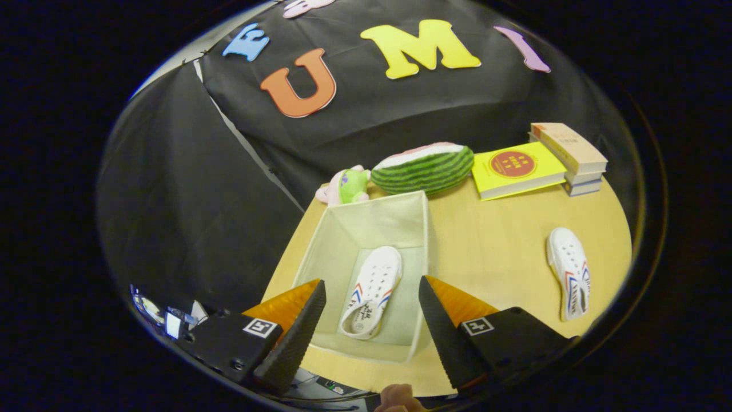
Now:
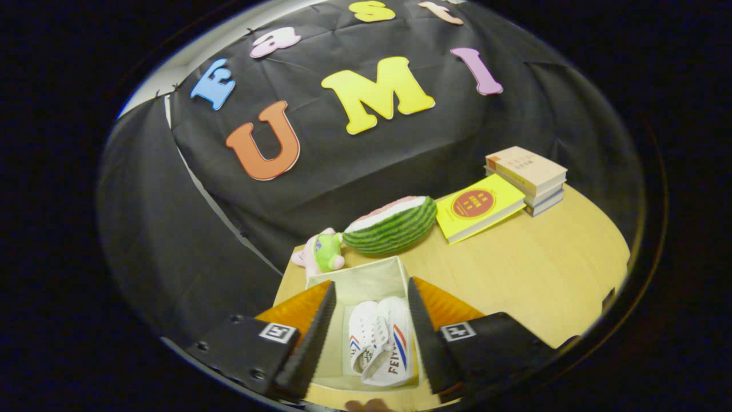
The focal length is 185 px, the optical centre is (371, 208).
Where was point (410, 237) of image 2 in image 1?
[441, 183]
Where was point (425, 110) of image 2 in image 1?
[470, 67]
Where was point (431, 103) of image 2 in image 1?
[477, 62]
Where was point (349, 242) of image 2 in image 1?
[376, 180]
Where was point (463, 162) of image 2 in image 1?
[506, 125]
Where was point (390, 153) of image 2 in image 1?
[431, 100]
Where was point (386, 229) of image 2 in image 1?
[417, 169]
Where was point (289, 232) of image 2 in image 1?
[317, 167]
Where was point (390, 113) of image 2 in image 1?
[433, 65]
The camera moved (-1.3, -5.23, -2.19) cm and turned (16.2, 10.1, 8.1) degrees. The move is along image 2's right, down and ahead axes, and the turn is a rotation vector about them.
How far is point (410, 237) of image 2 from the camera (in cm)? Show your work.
In image 1: (441, 183)
Lens distortion: small
Without the rotation = (441, 183) rotated by (-16.2, -10.1, -8.1) degrees = (405, 229)
Shift in y = 229 − 237 = -8 px, too small to triangulate
Depth ≈ 48.7 cm
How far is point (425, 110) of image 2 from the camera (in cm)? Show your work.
In image 1: (470, 67)
Lens distortion: too large to triangulate
Depth ≈ 57.7 cm
